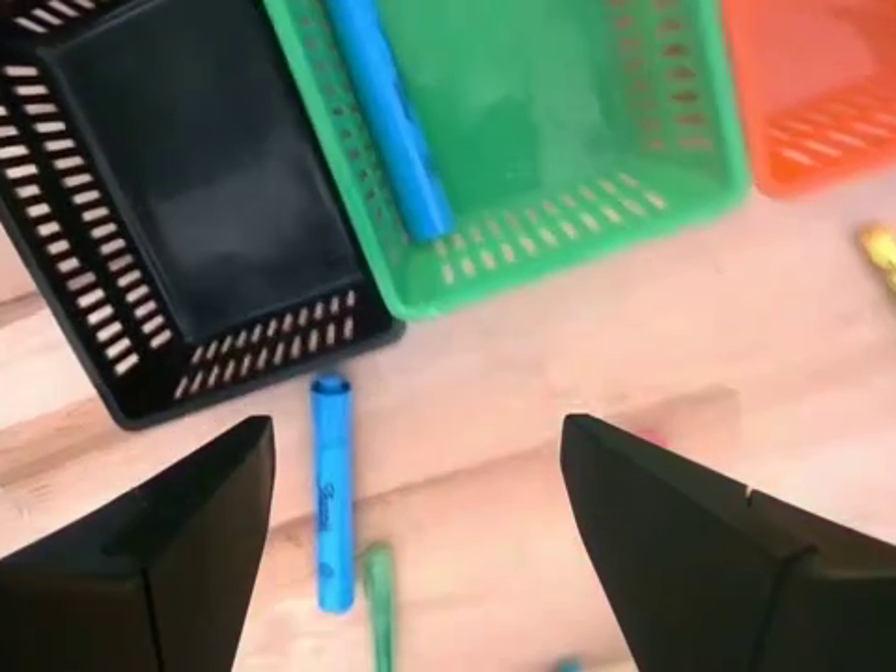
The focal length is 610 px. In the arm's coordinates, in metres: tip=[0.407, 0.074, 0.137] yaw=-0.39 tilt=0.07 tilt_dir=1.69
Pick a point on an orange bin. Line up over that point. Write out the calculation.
Orange bin: at (850, 84)
Going straight down, the gripper lands at: (410, 322)
Gap right in the picture ≈ 0.155 m
Gap up in the picture ≈ 0.076 m
Picture right, in the arm's axes = (cos(yaw), sin(yaw)) = (cos(-0.39), sin(-0.39)) = (0.925, -0.380)
Picture up, in the arm's axes = (-sin(yaw), cos(yaw)) = (0.380, 0.925)
Move = gap right × picture right + gap up × picture up = 0.155 × (0.925, -0.380) + 0.076 × (0.380, 0.925) = (0.172, 0.011) m
New position = tip + move = (0.407, 0.074) + (0.172, 0.011) = (0.579, 0.085) m
Distance to move = √(0.172² + 0.011²) = 0.172 m
Lined up before the move (within 0.02 m)? 0.172 ≥ 0.02, so no
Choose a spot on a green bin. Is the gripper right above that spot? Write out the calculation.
Green bin: at (663, 168)
Going straight down, the gripper lands at: (410, 322)
Gap right in the picture ≈ 0.086 m
Gap up in the picture ≈ 0.047 m
Picture right, in the arm's axes = (cos(yaw), sin(yaw)) = (cos(-0.39), sin(-0.39)) = (0.925, -0.380)
Picture up, in the arm's axes = (-sin(yaw), cos(yaw)) = (0.380, 0.925)
Move = gap right × picture right + gap up × picture up = 0.086 × (0.925, -0.380) + 0.047 × (0.380, 0.925) = (0.097, 0.011) m
New position = tip + move = (0.407, 0.074) + (0.097, 0.011) = (0.504, 0.085) m
Distance to move = √(0.097² + 0.011²) = 0.098 m
Lined up (within 0.02 m)? 0.098 ≥ 0.02, so no
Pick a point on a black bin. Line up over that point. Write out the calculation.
Black bin: at (200, 215)
Going straight down, the gripper lands at: (410, 322)
Gap right in the picture ≈ -0.083 m
Gap up in the picture ≈ 0.029 m
Picture right, in the arm's axes = (cos(yaw), sin(yaw)) = (cos(-0.39), sin(-0.39)) = (0.925, -0.380)
Picture up, in the arm's axes = (-sin(yaw), cos(yaw)) = (0.380, 0.925)
Move = gap right × picture right + gap up × picture up = -0.083 × (0.925, -0.380) + 0.029 × (0.380, 0.925) = (-0.066, 0.058) m
New position = tip + move = (0.407, 0.074) + (-0.066, 0.058) = (0.341, 0.132) m
Distance to move = √((-0.066)² + 0.058²) = 0.088 m
Lined up before the move (within 0.02 m)? 0.088 ≥ 0.02, so no
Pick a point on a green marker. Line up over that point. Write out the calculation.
Green marker: at (378, 594)
Going straight down, the gripper lands at: (410, 322)
Gap right in the picture ≈ -0.013 m
Gap up in the picture ≈ -0.158 m
Picture right, in the arm's axes = (cos(yaw), sin(yaw)) = (cos(-0.39), sin(-0.39)) = (0.925, -0.380)
Picture up, in the arm's axes = (-sin(yaw), cos(yaw)) = (0.380, 0.925)
Move = gap right × picture right + gap up × picture up = -0.013 × (0.925, -0.380) + (-0.158) × (0.380, 0.925) = (-0.072, -0.141) m
New position = tip + move = (0.407, 0.074) + (-0.072, -0.141) = (0.335, -0.067) m
Distance to move = √((-0.072)² + (-0.141)²) = 0.158 m
Lined up before the move (within 0.02 m)? 0.158 ≥ 0.02, so no
